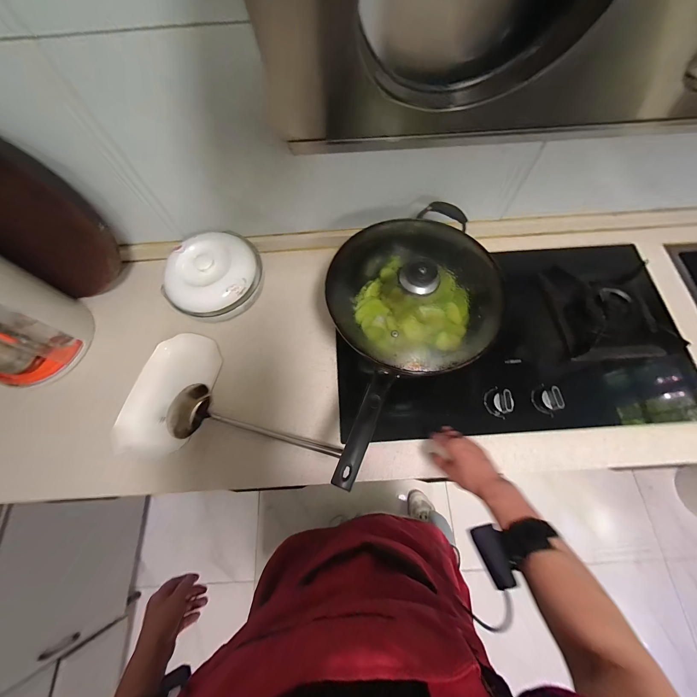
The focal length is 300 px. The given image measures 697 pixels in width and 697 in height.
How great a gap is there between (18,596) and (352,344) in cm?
103.3

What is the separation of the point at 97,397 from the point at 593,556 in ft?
6.485

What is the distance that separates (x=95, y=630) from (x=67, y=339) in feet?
2.773

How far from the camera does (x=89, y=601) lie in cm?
83.7

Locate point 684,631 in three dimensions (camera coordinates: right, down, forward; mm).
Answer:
(1153, 970, 1026)

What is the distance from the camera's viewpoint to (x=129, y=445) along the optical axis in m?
0.603

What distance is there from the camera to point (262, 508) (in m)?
1.256

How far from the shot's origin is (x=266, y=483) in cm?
58.9

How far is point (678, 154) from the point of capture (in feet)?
2.487

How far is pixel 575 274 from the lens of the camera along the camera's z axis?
682 millimetres

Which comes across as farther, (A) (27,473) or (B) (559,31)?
(A) (27,473)

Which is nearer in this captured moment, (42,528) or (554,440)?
(554,440)

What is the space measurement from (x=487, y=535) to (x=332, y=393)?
364 millimetres

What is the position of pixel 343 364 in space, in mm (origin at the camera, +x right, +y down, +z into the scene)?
(-11, 35, 658)

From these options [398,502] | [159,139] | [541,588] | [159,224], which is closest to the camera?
[541,588]

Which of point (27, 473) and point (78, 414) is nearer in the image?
point (27, 473)

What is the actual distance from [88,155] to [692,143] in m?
1.353

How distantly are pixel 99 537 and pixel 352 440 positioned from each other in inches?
38.24

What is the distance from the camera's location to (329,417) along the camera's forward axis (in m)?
0.629

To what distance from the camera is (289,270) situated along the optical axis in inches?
29.52

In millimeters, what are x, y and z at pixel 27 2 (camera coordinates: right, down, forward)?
(-417, -451, 389)

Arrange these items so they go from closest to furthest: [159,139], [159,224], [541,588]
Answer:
[541,588] → [159,139] → [159,224]

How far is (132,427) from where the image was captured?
60.6 cm
